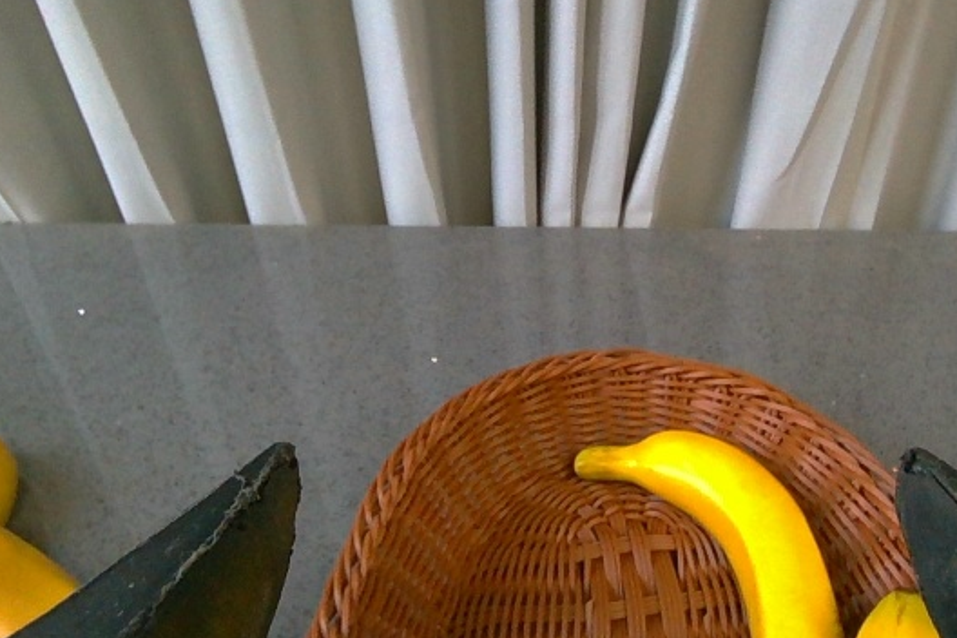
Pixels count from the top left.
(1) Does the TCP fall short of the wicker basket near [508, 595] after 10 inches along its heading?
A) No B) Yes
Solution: A
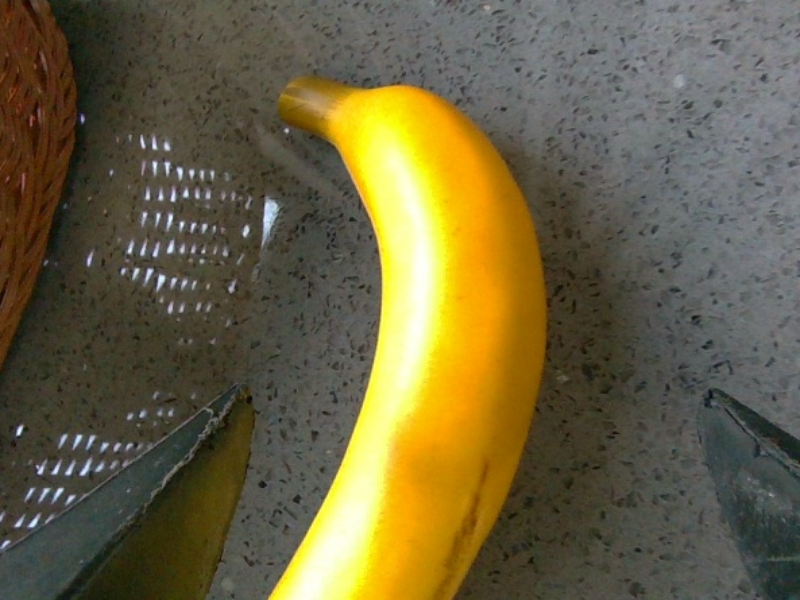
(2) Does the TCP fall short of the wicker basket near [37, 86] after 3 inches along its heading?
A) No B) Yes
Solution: B
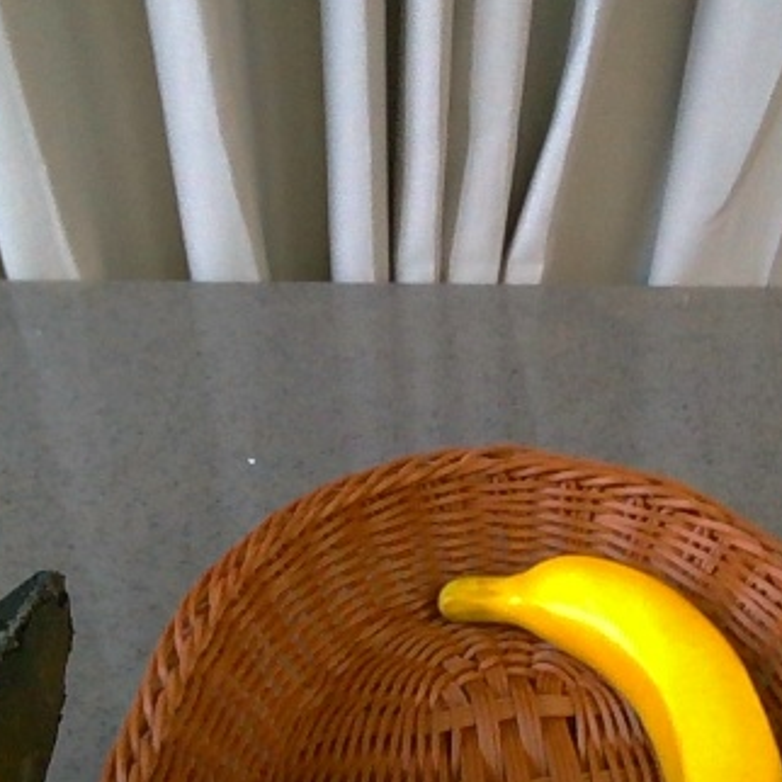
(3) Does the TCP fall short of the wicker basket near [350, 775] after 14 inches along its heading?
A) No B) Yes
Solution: A
